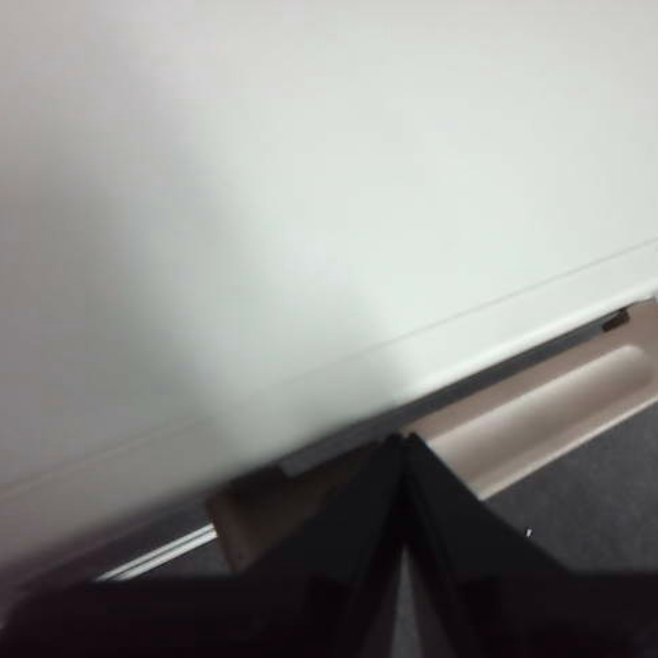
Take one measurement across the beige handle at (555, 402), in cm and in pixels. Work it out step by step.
True span ≈ 2.4 cm
Edges: (536, 365), (578, 445)
Apparent span = √((578 - 536)² + (445 - 365)²) = 90 px
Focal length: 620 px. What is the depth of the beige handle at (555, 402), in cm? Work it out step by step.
Distance from the camera = focal length × true span / apparent span = 620 × 2.4 / 90 = 16.5 cm
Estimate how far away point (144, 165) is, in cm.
13.7
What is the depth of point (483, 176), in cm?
16.7
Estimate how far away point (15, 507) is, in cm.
10.9
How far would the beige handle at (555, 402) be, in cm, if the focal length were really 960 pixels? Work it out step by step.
Distance from the camera = focal length × true span / apparent span = 960 × 2.4 / 90 = 25.6 cm
